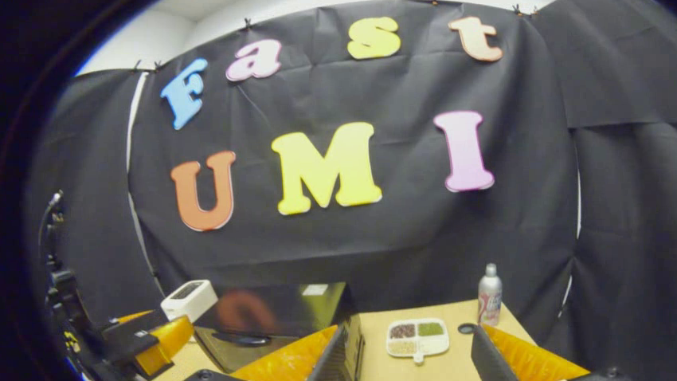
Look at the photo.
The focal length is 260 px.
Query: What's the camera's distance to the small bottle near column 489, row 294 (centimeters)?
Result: 47.0
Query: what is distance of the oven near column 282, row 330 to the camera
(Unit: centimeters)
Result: 38.0
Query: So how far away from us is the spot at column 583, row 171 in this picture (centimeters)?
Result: 56.4
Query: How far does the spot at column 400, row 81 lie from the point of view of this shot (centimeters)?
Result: 80.1
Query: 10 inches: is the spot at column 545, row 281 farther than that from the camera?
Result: Yep
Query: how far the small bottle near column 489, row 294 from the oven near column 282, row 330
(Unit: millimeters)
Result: 471
